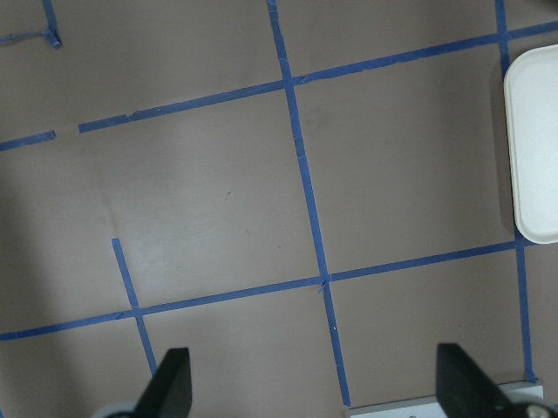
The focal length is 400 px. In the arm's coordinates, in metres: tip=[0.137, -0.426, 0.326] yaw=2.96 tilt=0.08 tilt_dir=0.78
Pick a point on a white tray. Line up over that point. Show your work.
White tray: pixel (532, 77)
Spot straight below the gripper: (304, 213)
Offset right in the image ~ 0.254 m
Offset up in the image ~ 0.151 m
Image right, in the arm's axes = (cos(yaw), sin(yaw)) = (cos(2.96), sin(2.96)) = (-0.984, 0.181)
Image up, in the arm's axes = (-sin(yaw), cos(yaw)) = (-0.181, -0.984)
Move = offset right * image right + offset up * image up = 0.254 * (-0.984, 0.181) + 0.151 * (-0.181, -0.984) = (-0.277, -0.103) m
New position = tip + move = (0.137, -0.426) + (-0.277, -0.103) = (-0.140, -0.529) m
Length of the move = sqrt((-0.277)**2 + (-0.103)**2) = 0.296 m
Already lined up (within 0.02 m)? 0.296 >= 0.02, so no
